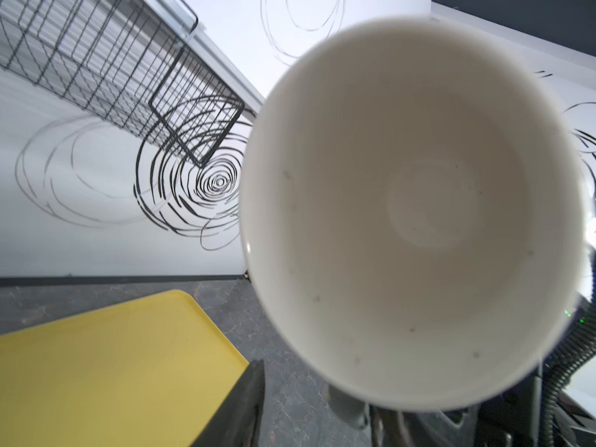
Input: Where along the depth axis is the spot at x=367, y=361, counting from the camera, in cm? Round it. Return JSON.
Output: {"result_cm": 7}
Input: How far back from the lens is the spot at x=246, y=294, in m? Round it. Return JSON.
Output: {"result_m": 0.75}
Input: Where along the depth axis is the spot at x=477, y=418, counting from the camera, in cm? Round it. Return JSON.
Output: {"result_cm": 12}
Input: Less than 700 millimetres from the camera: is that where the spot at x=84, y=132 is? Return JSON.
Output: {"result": true}
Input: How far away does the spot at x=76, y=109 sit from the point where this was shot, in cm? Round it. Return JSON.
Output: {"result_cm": 36}
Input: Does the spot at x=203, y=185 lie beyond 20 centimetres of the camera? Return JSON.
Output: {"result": true}
